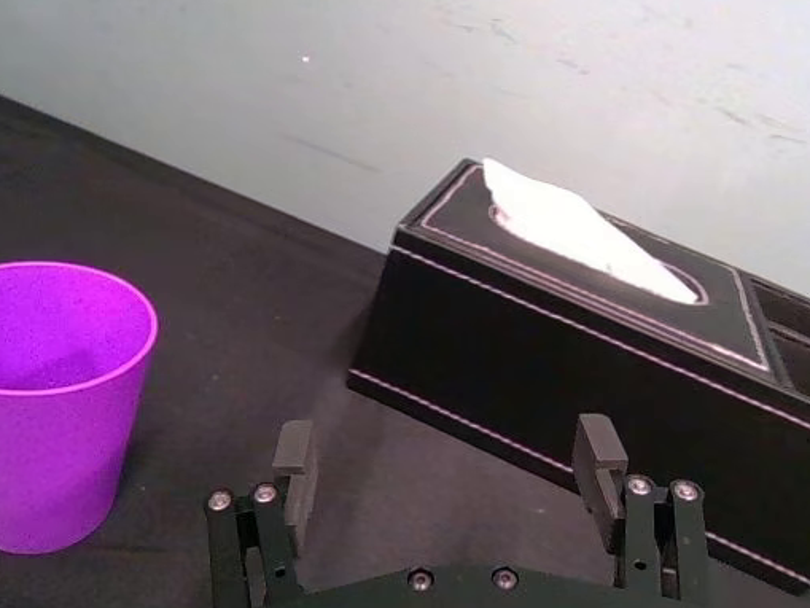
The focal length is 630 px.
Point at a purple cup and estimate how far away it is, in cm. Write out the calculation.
Location: (29, 350)
Opposite edges: (8, 264), (100, 522)
Apparent span = sqrt((100 - 8)**2 + (522 - 264)**2) = 274 px
Real span ~ 9.2 cm
Depth = focal length * real span / apparent span = 630 * 9.2 / 274 = 21.2 cm
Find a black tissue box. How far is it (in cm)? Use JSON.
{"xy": [755, 393], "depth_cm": 25.0}
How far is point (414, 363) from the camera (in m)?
0.300
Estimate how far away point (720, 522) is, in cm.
28.4
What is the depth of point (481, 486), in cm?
29.1
